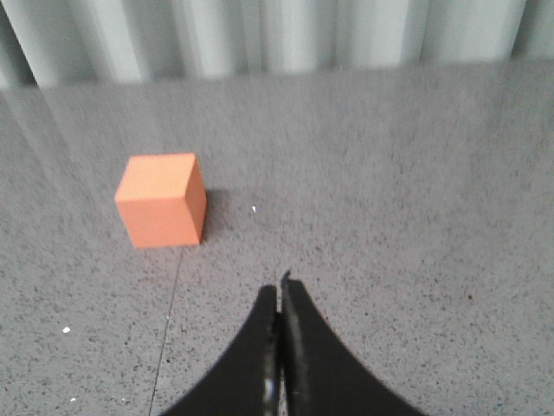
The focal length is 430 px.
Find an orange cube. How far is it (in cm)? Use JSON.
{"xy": [160, 195], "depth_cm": 35.7}
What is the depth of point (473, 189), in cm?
43.0
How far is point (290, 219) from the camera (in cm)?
41.3
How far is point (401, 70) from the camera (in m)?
0.633
